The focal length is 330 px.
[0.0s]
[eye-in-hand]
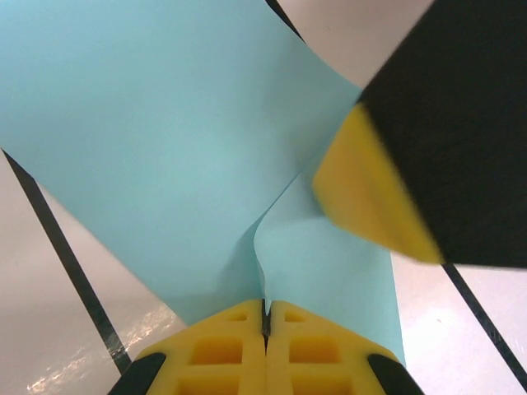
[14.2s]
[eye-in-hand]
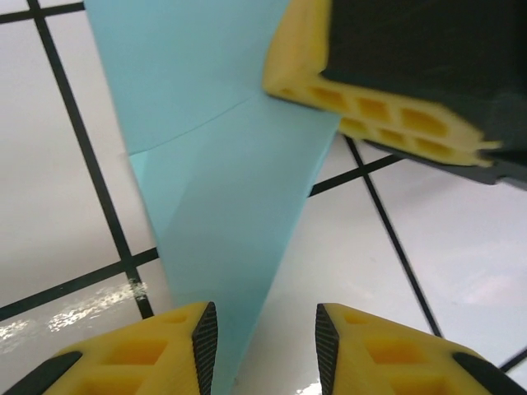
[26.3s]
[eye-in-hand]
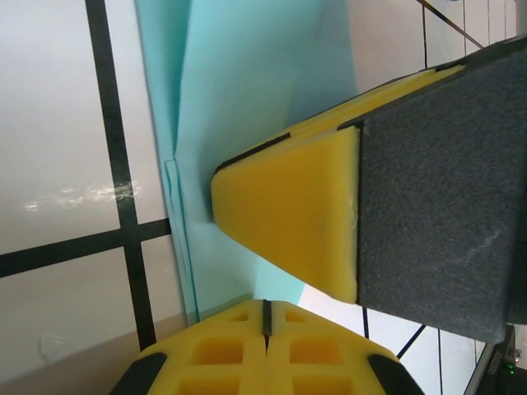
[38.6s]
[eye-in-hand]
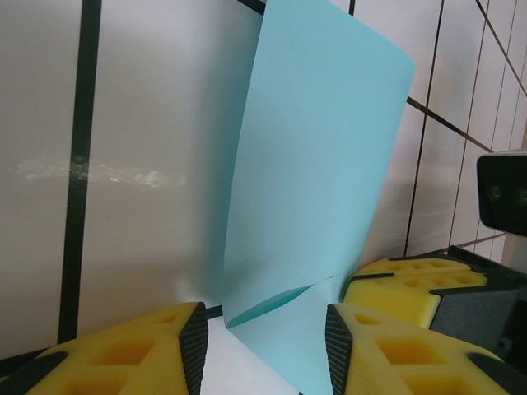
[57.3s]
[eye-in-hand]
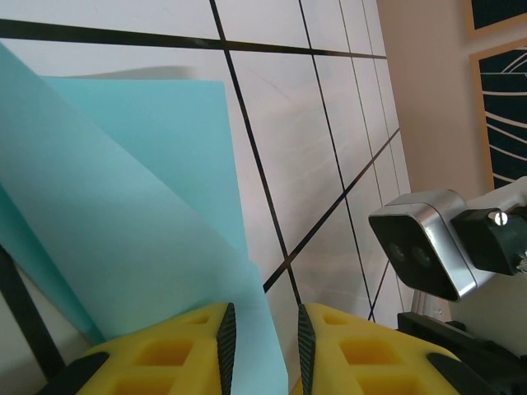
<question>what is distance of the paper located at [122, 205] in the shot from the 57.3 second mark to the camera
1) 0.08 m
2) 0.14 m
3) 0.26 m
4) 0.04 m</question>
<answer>1) 0.08 m</answer>
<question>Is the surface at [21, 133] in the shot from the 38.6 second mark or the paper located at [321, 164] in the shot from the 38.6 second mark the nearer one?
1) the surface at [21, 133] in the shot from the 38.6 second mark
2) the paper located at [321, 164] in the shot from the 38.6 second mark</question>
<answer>1) the surface at [21, 133] in the shot from the 38.6 second mark</answer>
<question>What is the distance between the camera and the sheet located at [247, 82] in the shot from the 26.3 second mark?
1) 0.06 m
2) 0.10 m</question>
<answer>2) 0.10 m</answer>
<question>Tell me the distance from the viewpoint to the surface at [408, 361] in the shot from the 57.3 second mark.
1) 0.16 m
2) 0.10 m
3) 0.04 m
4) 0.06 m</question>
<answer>4) 0.06 m</answer>
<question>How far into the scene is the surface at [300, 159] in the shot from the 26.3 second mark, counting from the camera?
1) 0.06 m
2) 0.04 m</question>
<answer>1) 0.06 m</answer>
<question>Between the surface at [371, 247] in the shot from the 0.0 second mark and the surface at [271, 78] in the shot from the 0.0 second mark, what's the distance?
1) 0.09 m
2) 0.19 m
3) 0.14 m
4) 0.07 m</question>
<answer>4) 0.07 m</answer>
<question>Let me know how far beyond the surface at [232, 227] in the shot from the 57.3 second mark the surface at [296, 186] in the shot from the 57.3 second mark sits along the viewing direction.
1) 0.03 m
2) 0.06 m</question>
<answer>2) 0.06 m</answer>
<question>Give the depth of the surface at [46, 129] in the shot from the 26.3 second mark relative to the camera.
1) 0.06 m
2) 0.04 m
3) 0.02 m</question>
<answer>1) 0.06 m</answer>
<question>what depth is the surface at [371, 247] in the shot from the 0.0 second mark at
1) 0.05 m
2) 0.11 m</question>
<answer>2) 0.11 m</answer>
